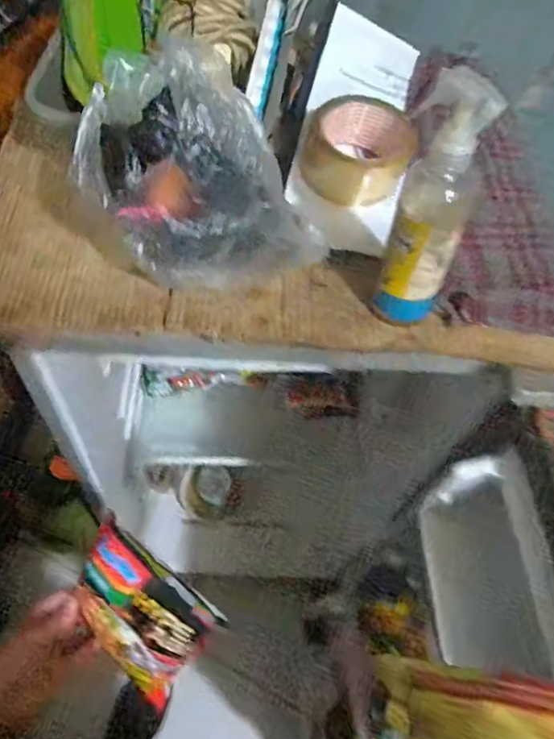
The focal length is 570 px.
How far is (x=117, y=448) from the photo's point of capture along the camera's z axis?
0.947m

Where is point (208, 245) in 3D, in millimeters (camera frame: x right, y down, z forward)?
(-54, -91, 426)

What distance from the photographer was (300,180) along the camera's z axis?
0.574m

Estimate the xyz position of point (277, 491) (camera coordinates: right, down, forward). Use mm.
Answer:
(-7, 270, 1245)

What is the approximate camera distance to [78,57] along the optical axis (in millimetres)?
509

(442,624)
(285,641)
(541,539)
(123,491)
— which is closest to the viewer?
(541,539)

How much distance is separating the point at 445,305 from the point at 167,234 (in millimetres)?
243

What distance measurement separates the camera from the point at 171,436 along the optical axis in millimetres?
1253

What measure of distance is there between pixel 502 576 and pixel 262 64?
48.9 cm

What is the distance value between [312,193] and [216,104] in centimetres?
21.6

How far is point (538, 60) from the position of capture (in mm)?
957

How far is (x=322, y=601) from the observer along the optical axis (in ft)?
3.868

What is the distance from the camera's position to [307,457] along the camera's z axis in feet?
3.930

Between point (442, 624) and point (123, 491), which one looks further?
point (123, 491)

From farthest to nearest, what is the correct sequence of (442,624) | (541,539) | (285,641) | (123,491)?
(285,641)
(123,491)
(442,624)
(541,539)

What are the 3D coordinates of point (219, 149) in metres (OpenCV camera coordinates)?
(-0.040, -0.142, 0.375)

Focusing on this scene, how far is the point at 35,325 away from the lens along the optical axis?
460 mm

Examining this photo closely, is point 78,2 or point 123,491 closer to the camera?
point 78,2

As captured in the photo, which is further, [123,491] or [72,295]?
[123,491]

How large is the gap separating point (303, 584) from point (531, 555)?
80.2 centimetres

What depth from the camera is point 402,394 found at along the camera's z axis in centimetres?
109.7

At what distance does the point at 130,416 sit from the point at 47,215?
51.9 centimetres

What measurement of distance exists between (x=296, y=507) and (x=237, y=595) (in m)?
0.244
